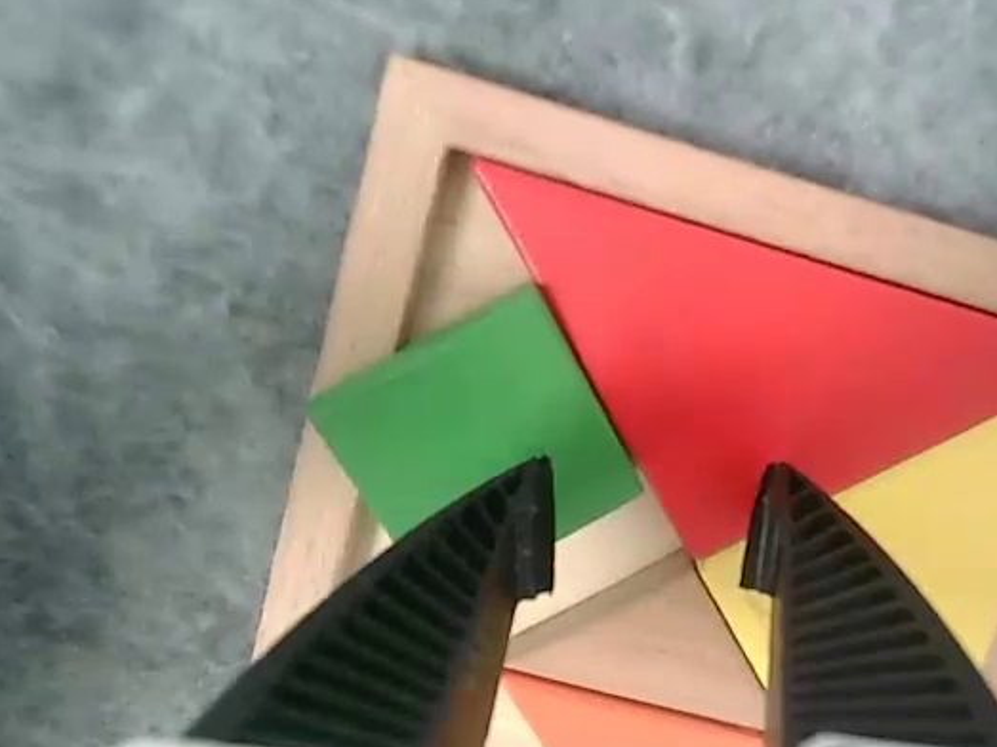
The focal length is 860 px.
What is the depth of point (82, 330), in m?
0.131
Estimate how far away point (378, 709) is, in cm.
8.2
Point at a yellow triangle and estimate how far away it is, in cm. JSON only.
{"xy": [959, 511], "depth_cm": 13.0}
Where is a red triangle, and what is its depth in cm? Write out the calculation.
Location: (736, 355)
Endpoints: (699, 555), (791, 254)
Size in pixels = sqrt((791 - 699)^2 + (555 - 254)^2) = 315 px
Actual size ≈ 4.7 cm
Distance = focal length * actual size / size in pixels = 860 * 4.7 / 315 = 12.8 cm
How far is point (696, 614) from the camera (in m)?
0.136
